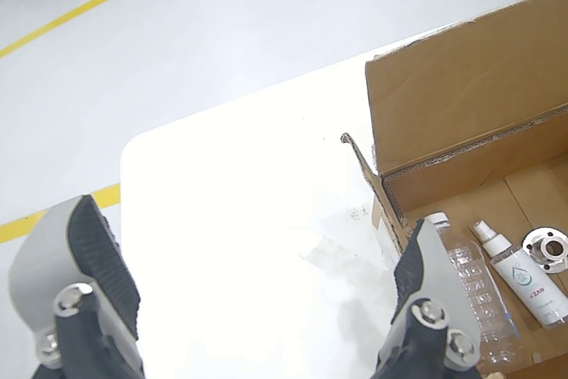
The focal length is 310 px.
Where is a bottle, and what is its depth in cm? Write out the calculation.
Pixel: (523, 274)
Edges: (508, 283), (534, 261)
Apparent span = √((534 − 508)² + (283 − 261)²) = 34 px
Actual span ≈ 3.8 cm
Distance from the camera = focal length × actual span ÷ apparent span = 310 × 3.8 ÷ 34 = 34.6 cm
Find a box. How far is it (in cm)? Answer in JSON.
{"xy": [537, 112], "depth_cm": 26.8}
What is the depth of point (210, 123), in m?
0.58
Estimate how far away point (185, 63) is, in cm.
152.9
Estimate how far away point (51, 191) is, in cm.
149.2
